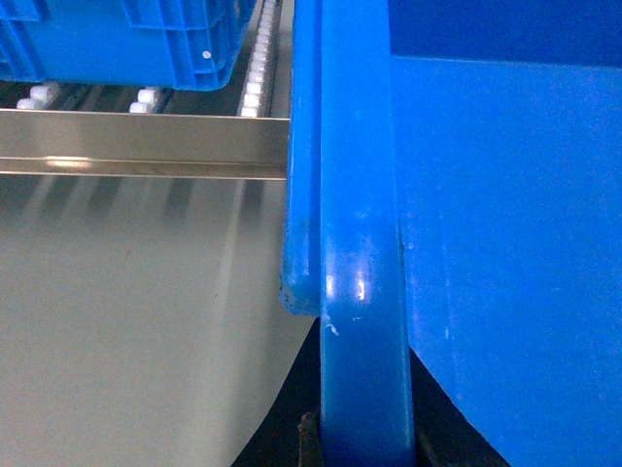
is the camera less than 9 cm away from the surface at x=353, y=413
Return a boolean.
True

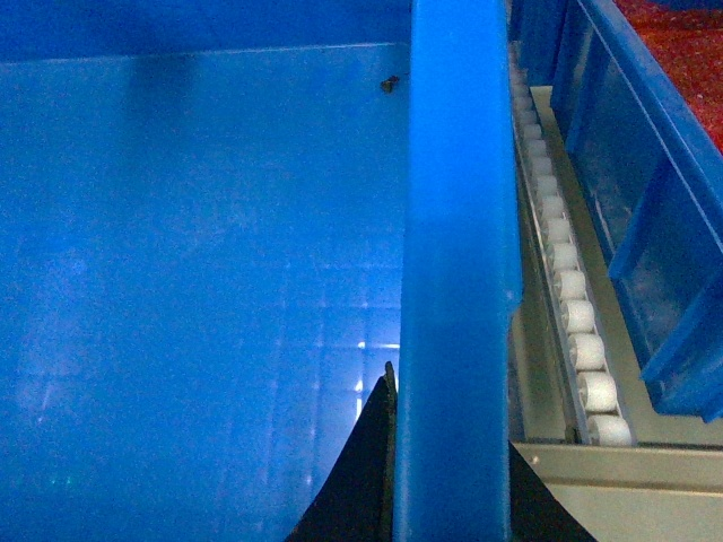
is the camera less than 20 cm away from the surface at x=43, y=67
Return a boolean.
False

